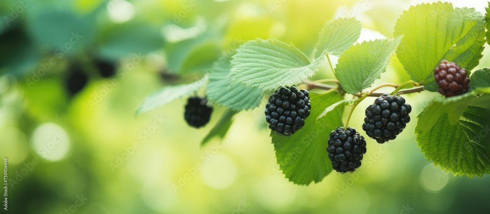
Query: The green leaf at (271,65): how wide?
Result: 2.4 centimeters
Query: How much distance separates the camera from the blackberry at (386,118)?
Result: 20.9 centimeters
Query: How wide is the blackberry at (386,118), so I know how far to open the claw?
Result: 2.2 centimeters
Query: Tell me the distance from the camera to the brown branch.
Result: 27.3 centimeters
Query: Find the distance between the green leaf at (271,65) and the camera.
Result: 23.5 centimeters
